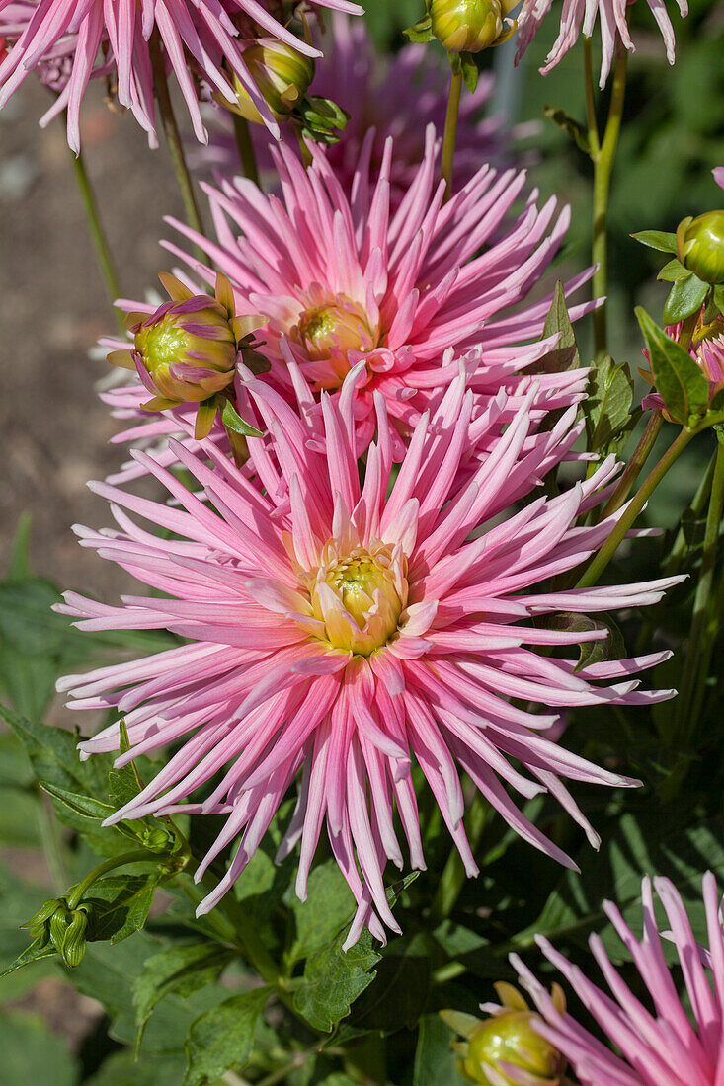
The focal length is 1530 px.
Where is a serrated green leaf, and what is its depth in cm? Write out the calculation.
Location: (674, 371)
Edges: (639, 306), (695, 414)
Size in the image = sqrt((695 - 639)^2 + (414 - 306)^2) = 122 px
Real size: about 2.6 cm
Distance = focal length * real size / size in the image = 1530 * 2.6 / 122 = 32.6 cm
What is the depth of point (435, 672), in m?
0.365
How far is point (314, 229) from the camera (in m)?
0.424
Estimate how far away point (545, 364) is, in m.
0.389
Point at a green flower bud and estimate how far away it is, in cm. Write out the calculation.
Location: (188, 348)
Edges: (158, 409), (225, 275)
Size in the image = sqrt((225 - 158)^2 + (409 - 275)^2) = 150 px
Real size: about 3.6 cm
Distance = focal length * real size / size in the image = 1530 * 3.6 / 150 = 36.7 cm
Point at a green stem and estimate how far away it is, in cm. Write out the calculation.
Location: (603, 189)
Edges: (597, 360), (618, 41)
Size in the image = sqrt((618 - 597)^2 + (360 - 41)^2) = 320 px
Real size: about 8.8 cm
Distance = focal length * real size / size in the image = 1530 * 8.8 / 320 = 42.1 cm
